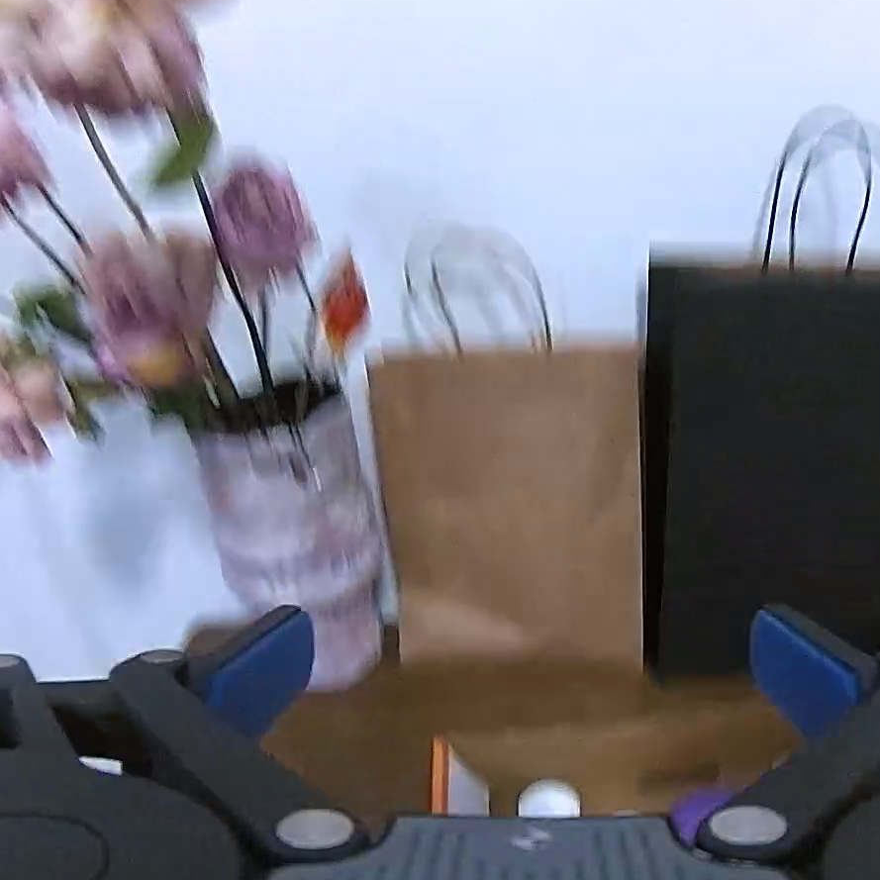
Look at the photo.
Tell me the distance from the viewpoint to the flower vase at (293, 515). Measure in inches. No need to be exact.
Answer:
20 in from the camera.
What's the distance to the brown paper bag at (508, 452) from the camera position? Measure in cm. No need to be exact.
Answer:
Roughly 55 cm from the viewpoint.
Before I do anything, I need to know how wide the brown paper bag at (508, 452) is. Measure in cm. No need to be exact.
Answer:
That'd be about 20 cm.
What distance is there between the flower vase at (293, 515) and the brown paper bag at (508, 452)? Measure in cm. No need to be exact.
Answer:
Best guess: 16 cm.
